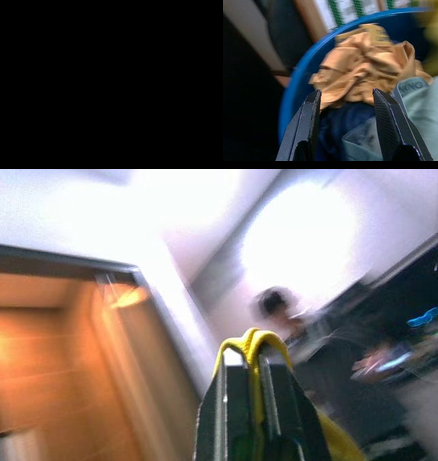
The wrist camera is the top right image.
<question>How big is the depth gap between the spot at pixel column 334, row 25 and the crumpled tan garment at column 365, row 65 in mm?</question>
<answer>118</answer>
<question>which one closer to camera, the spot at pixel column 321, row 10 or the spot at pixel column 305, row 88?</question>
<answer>spot at pixel column 305, row 88</answer>
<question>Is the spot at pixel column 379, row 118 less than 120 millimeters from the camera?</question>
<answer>yes</answer>
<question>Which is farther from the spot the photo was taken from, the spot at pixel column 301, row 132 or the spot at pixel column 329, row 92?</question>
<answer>spot at pixel column 329, row 92</answer>
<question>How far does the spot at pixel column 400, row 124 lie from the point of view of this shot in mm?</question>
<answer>75</answer>
